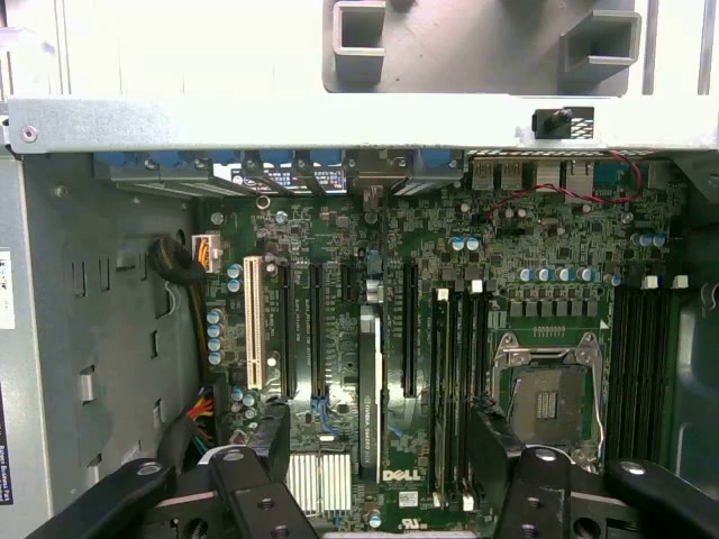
Along the camera's viewing axis, the gpu seen at (370, 376) is 229 mm out.
The camera is separated from the spot at pixel (352, 325) by 296 mm.
Along the camera's viewing axis, the motherboard seen at (539, 236) is 291 mm out.
